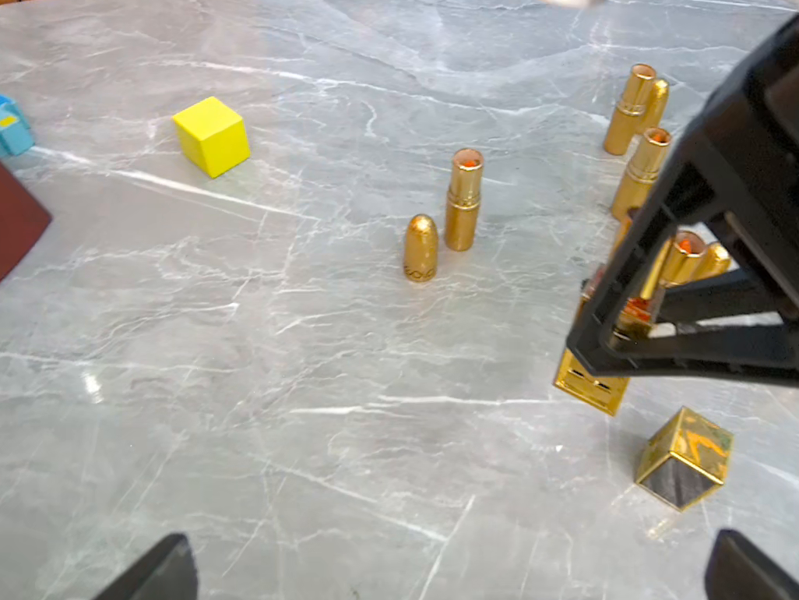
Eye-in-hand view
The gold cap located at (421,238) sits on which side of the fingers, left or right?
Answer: Left
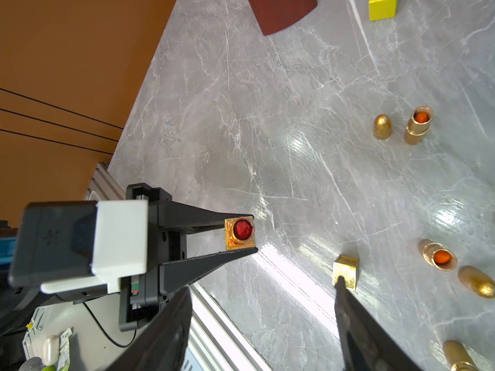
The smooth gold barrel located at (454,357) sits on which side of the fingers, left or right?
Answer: Right
